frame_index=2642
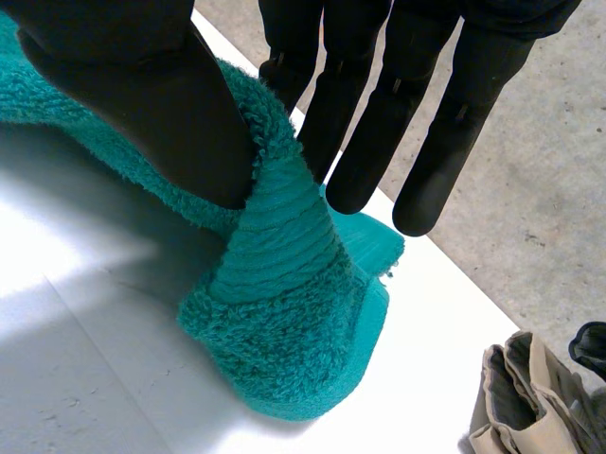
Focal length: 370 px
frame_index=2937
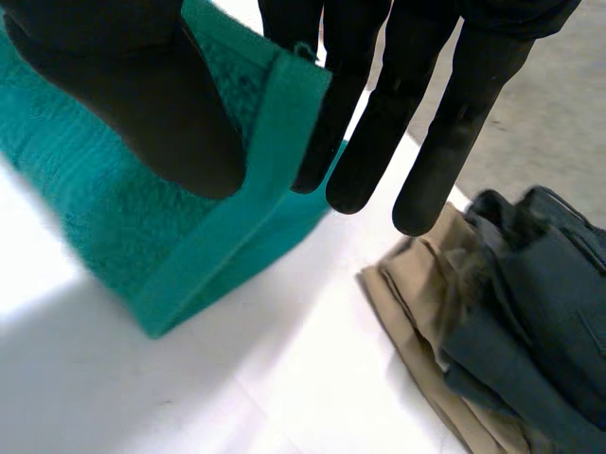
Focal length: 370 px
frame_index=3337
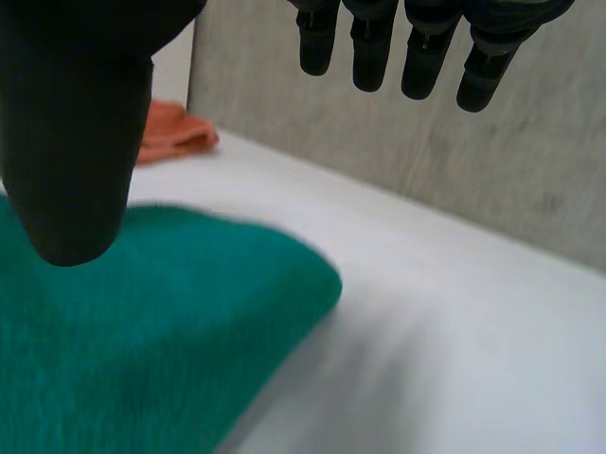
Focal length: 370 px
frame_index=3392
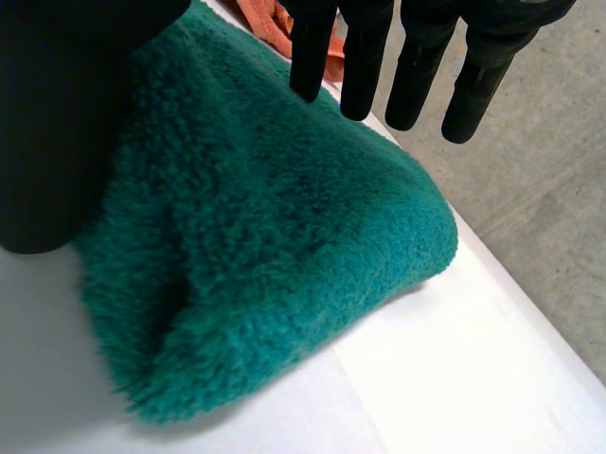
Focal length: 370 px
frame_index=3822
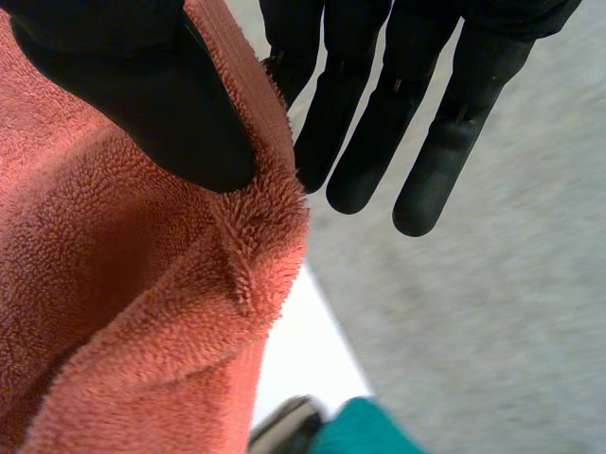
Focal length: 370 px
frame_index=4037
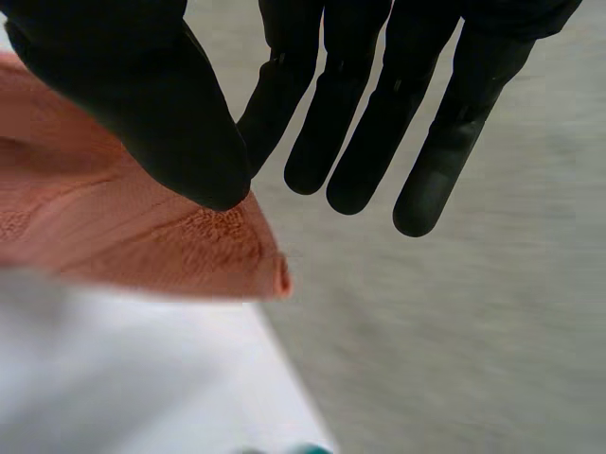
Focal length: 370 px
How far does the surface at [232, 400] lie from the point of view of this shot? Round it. 18 inches from the camera.
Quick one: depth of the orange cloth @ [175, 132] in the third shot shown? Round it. The camera is 22 inches from the orange cloth @ [175, 132] in the third shot shown.
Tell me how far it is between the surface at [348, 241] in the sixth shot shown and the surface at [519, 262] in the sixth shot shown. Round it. roughly 10 inches
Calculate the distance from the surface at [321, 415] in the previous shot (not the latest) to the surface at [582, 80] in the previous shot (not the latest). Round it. Straight line: 22 inches.
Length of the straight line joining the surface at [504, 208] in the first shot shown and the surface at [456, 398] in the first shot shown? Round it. Around 15 inches.
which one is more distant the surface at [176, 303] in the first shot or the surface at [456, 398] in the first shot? That would be the surface at [456, 398] in the first shot.
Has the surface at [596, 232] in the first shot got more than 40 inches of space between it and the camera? Nope
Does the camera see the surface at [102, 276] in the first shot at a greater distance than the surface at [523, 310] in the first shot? Nope
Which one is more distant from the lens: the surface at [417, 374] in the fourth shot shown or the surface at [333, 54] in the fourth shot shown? My answer is the surface at [333, 54] in the fourth shot shown.
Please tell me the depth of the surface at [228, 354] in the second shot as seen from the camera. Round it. Close to 8 inches.
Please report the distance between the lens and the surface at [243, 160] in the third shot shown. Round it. I'd say 26 inches.
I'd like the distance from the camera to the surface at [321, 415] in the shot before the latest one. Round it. 17 inches, roughly.
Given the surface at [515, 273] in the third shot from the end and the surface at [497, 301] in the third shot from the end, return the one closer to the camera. Pretty sure it's the surface at [497, 301] in the third shot from the end.
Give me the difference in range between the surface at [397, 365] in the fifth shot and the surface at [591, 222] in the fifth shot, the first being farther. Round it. I'd say 6 inches.
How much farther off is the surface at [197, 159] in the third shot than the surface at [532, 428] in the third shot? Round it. About 14 inches further away.
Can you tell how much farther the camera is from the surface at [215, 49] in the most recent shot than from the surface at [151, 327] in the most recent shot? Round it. 13 inches behind.
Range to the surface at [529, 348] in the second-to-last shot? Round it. Its depth is about 23 inches.
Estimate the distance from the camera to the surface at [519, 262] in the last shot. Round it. 21 inches from the camera.
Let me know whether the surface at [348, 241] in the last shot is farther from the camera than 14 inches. Yep
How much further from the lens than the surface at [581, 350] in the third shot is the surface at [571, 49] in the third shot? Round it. Roughly 7 inches.
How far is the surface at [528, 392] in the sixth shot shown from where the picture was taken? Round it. Roughly 21 inches from the viewpoint.
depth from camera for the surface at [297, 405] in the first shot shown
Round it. 6 inches from the camera.
